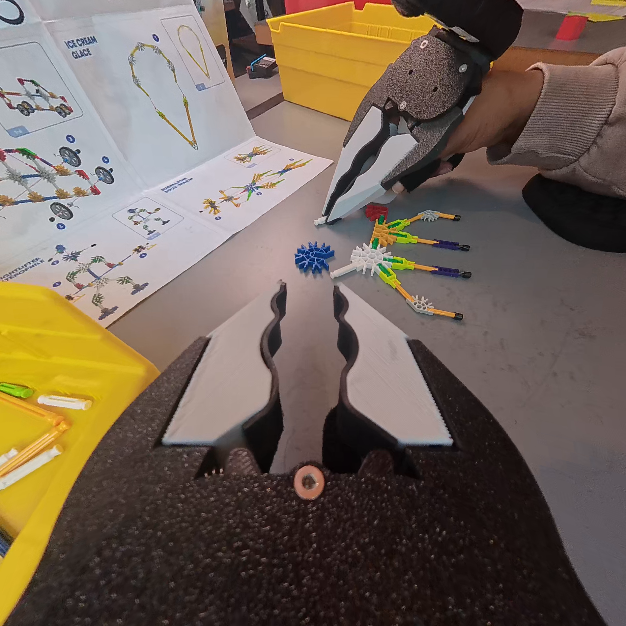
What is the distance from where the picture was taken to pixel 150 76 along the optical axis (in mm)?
299

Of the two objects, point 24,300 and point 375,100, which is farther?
point 375,100

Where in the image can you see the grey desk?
(511, 391)

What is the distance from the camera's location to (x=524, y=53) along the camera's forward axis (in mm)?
433

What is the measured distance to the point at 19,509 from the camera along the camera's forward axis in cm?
14.2

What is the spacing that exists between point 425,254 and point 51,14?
0.388 m

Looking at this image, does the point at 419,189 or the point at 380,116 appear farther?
the point at 419,189

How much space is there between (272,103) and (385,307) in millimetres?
492

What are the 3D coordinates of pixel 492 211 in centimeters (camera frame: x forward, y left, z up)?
(28.6, -19.4, 11.0)

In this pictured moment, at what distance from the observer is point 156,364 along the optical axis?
19.3 centimetres

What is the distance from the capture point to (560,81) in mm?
215

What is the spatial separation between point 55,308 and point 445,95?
275 millimetres

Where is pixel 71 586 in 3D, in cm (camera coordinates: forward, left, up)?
(4.2, 3.8, -4.3)

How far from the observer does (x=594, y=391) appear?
0.172 meters

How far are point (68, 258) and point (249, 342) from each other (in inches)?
11.10

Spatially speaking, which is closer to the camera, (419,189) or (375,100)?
(375,100)

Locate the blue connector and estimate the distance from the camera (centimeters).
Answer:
(314,257), 24.6 centimeters

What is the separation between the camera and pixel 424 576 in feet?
0.134

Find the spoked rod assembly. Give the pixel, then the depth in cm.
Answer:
(371,258), 25.0 cm

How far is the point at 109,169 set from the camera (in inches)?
11.72
